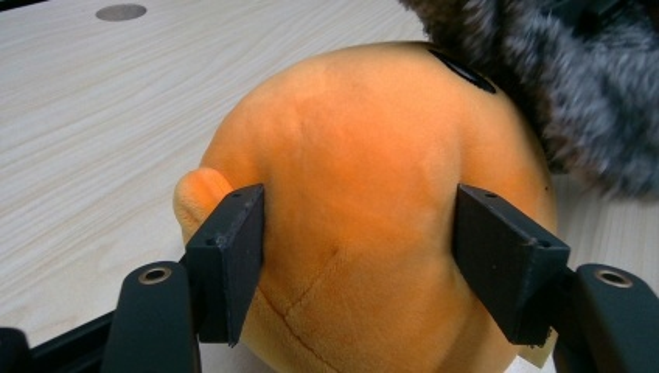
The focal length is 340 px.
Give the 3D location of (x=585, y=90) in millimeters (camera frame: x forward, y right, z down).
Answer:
(100, 77, -29)

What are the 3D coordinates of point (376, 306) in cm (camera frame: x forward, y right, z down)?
(8.2, 1.1, 2.9)

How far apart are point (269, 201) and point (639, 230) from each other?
220 millimetres

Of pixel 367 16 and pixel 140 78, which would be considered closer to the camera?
pixel 140 78

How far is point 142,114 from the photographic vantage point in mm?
241

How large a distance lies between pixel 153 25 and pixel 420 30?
0.281 metres

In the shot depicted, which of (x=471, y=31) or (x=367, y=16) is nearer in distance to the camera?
(x=471, y=31)

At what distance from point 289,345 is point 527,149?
86 mm

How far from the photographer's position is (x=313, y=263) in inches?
3.31

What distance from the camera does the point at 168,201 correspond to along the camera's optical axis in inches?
7.44

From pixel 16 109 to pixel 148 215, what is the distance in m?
0.154

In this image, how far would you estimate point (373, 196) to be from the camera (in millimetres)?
82

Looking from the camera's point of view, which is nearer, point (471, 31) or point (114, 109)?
point (471, 31)

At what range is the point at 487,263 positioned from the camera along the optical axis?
76 mm

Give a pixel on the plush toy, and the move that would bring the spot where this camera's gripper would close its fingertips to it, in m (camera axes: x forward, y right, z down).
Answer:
(366, 233), offset (-0.032, -0.001, 0.004)

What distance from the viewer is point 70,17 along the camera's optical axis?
1.137ft

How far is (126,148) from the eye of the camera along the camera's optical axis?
0.710ft

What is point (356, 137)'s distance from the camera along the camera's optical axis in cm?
8.4
